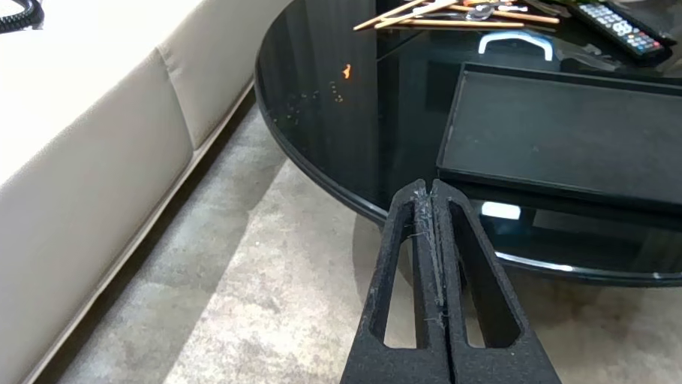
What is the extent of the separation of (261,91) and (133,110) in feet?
1.068

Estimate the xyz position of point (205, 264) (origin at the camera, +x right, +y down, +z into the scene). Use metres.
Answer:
(-0.290, 0.159, 1.105)

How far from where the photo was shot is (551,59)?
2.524ft

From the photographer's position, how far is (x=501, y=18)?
2.908 feet

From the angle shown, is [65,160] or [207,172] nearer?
[65,160]

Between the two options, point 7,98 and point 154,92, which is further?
point 154,92

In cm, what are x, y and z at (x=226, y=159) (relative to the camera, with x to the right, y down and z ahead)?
(-29.8, -8.1, 136.4)

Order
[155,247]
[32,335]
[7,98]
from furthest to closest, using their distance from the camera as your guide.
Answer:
[155,247] → [7,98] → [32,335]

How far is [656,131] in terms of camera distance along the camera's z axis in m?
0.605

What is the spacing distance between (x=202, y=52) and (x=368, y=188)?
2.311 ft

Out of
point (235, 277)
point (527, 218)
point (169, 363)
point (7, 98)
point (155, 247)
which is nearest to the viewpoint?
point (527, 218)

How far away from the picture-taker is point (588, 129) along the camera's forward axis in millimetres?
616

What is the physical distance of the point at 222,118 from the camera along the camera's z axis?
4.163ft

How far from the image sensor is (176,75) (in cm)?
104.7

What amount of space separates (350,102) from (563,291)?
1.949ft

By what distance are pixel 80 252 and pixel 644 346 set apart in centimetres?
100.0

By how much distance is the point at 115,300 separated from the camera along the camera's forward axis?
1.057 metres

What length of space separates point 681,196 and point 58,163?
2.755ft

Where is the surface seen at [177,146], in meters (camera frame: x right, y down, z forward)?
(-0.340, -0.091, 1.097)

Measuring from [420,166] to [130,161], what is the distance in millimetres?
590

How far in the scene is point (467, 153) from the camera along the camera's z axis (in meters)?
0.600

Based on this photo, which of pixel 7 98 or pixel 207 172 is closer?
pixel 7 98

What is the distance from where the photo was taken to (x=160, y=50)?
99.5 cm
